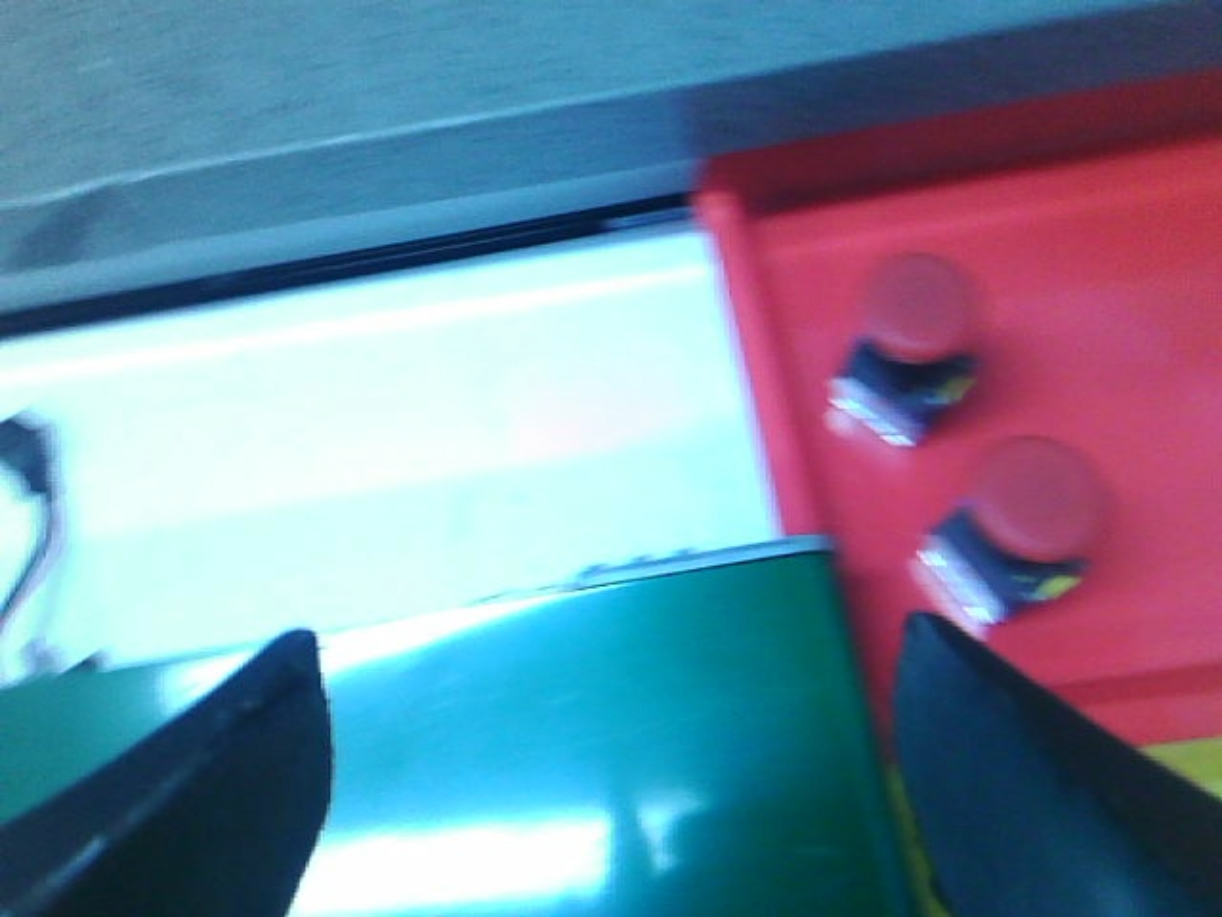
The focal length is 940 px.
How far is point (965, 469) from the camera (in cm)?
35.5
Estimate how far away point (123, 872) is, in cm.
6.8
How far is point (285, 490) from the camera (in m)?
0.390
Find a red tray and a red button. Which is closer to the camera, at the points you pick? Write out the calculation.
Red tray: at (1093, 249), depth ≈ 38.3 cm
Red button: at (919, 304), depth ≈ 30.0 cm
Comparison: 30.0 < 38.3
Closer: red button
